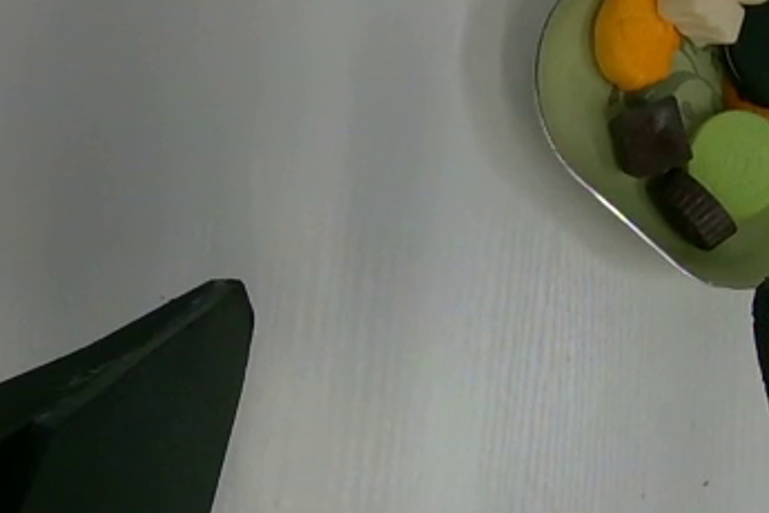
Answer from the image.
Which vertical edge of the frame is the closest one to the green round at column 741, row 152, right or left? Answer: right
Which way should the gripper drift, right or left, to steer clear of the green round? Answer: left
